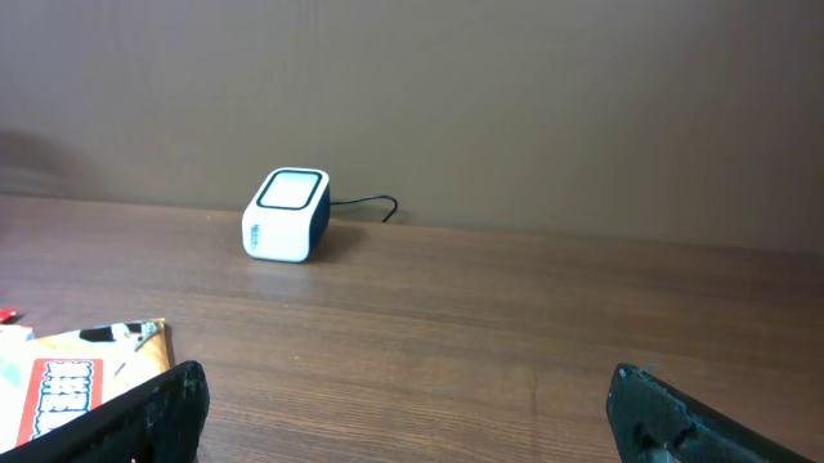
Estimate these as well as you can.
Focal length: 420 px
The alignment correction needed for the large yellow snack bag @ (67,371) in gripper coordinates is 10 inches to the left and 6 inches down.
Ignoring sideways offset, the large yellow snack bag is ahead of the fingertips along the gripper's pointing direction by 6 inches.
